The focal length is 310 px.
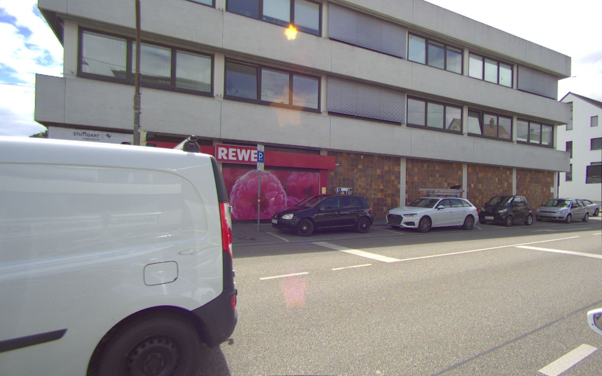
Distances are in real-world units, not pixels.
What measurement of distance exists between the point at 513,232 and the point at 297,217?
28.3 feet

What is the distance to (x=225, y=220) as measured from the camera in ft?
7.76

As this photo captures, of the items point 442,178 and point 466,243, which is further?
point 442,178

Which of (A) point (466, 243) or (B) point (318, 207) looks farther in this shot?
(B) point (318, 207)

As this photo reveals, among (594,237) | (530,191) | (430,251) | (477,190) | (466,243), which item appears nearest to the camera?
(430,251)

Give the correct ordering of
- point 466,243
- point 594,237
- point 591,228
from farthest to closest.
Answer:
point 591,228
point 594,237
point 466,243

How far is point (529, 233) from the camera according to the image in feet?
39.5

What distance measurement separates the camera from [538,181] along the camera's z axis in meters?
23.9

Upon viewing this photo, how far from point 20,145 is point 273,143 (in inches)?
499

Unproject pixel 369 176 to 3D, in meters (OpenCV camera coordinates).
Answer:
(3.62, -0.73, 16.91)

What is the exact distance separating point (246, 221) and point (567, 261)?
7.77m

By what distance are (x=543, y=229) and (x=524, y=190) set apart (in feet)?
37.2

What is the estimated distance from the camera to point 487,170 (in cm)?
2125

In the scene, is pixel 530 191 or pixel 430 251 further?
pixel 530 191

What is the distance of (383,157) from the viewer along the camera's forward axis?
17.3 m

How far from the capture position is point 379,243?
925 centimetres

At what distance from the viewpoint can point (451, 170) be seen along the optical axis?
775 inches

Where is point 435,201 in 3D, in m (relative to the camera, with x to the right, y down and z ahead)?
(5.65, 0.45, 13.26)

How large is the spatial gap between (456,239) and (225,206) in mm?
9661

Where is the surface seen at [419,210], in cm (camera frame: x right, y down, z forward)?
(477, 80, 1270)

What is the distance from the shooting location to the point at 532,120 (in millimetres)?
23816

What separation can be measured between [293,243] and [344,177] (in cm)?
760

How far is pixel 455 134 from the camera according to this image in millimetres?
18989
